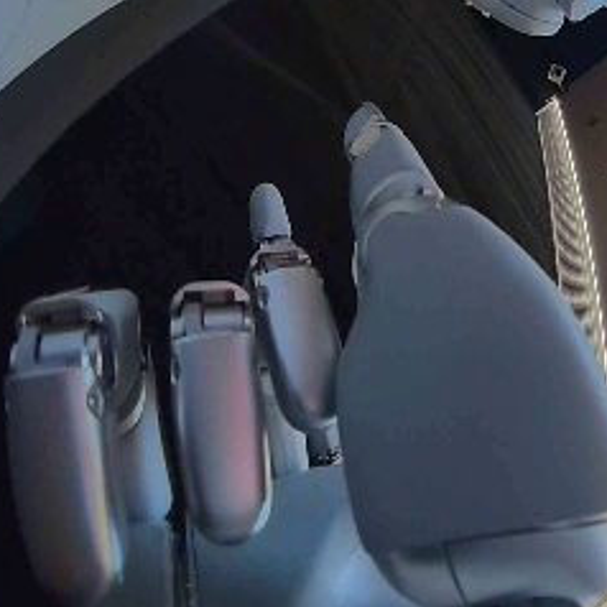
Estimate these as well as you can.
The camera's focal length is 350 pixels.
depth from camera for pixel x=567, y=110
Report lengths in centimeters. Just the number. 174
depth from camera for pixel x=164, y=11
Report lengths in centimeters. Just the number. 27
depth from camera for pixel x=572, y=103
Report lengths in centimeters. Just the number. 172
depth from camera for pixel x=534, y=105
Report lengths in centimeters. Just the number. 193
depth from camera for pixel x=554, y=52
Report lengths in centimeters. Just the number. 168
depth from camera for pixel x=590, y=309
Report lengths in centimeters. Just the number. 117
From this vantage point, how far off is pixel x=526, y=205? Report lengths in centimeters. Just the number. 146
